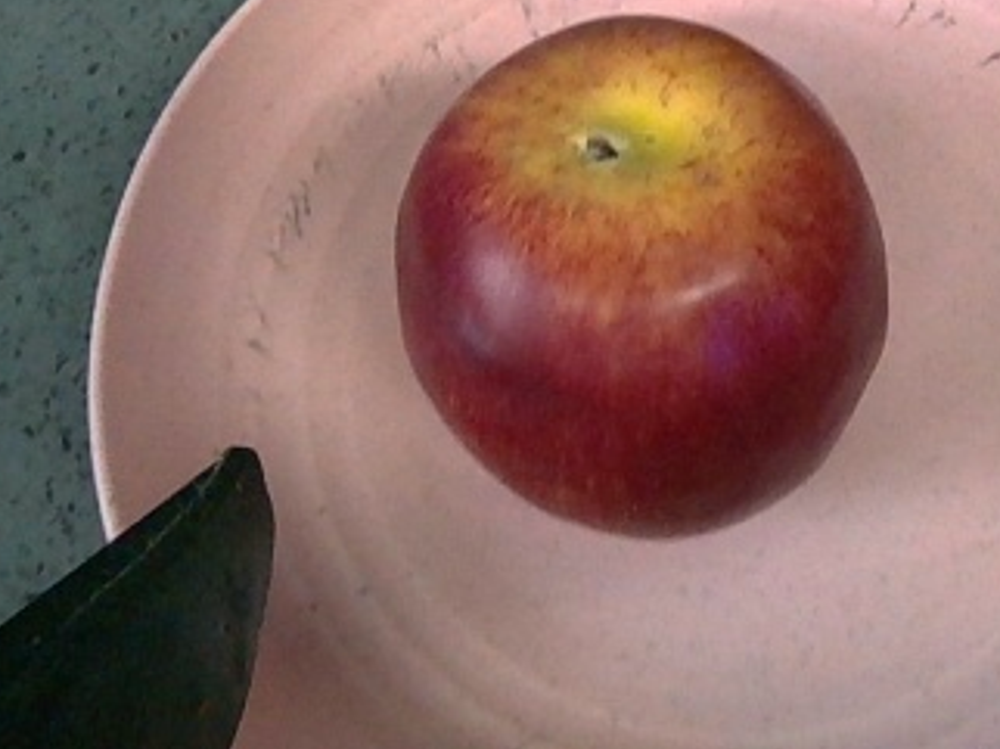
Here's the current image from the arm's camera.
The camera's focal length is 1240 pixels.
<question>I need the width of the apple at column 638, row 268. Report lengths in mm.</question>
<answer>73 millimetres.</answer>
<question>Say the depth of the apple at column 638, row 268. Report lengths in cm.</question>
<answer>16.6 centimetres.</answer>
